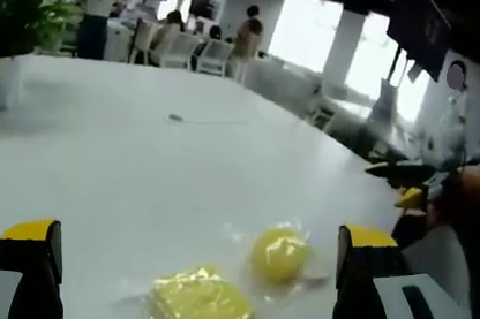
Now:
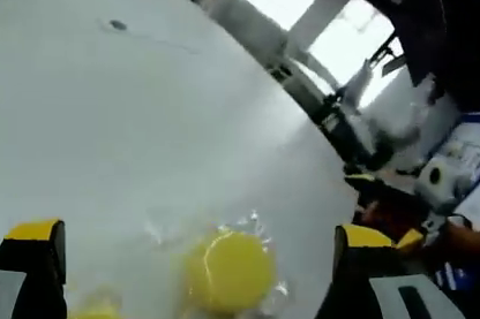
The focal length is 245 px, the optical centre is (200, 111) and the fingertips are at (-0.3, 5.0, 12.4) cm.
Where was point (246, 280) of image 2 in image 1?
[288, 256]
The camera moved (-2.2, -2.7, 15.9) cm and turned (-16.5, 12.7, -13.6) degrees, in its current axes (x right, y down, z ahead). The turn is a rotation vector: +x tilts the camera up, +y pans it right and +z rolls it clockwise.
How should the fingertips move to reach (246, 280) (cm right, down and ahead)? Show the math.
Same point in image 1: (288, 256)
Lens distortion: large, but it mostly cancels out here
Corrected for the turn = (288, 256) rotated by (16.5, -12.7, 13.6) degrees = (201, 177)
Shift in y = 177 - 280 = -103 px
Pixels from centre = 177 - 111 = 66 px
Depth = (focal length * move down - pixels from centre * move ahead) / shift = (245 * (-2.7) - 66 * 15.9) / (-103) = (-661.5 - 1049.4) / (-103) = -1710.9 / (-103) = 16.6 cm
Right of the camera ~ 3.8 cm
Down from the camera ~ 14.1 cm
From the fingertips = (right, down, depth) - fingertips = (3.8, 14.1, 16.6) - (-0.3, 5.0, 12.4) = (4.1, 9.1, 4.2) cm
Between the fingers? no
